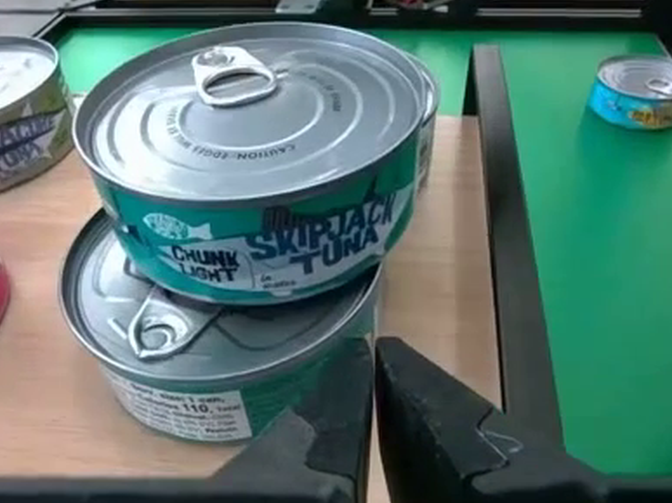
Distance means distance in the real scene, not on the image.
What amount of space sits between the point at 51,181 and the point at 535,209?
33.6cm

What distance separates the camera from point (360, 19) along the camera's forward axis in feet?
2.253

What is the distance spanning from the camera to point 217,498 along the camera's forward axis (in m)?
0.034

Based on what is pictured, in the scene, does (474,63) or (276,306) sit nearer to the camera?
(276,306)

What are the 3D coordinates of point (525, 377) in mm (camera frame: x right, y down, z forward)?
(39, 26, 117)

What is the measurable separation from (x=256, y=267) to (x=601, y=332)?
293mm

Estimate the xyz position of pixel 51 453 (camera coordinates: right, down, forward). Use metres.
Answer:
(-0.075, 0.053, 0.144)

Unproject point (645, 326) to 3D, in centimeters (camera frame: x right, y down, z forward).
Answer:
(18.9, 4.6, 34.7)

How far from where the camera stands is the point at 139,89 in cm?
14.1

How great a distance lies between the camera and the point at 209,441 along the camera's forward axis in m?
0.145

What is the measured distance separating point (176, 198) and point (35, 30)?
0.722 metres

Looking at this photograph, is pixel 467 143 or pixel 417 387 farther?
pixel 467 143

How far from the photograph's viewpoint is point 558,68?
0.592m

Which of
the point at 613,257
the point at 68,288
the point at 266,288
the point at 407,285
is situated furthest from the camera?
the point at 613,257

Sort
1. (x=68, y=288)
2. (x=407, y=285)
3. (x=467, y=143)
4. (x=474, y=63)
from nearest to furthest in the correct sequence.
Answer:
1. (x=68, y=288)
2. (x=407, y=285)
3. (x=474, y=63)
4. (x=467, y=143)

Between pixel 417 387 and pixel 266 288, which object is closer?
pixel 417 387

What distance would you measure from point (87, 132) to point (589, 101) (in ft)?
1.686

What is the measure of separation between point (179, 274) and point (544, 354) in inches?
3.20

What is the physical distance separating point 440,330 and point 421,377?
0.086 meters

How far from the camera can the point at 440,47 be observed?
2.094 ft

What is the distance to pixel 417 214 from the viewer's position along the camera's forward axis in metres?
0.207

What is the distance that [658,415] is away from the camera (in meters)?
0.304

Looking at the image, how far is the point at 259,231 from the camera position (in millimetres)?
113
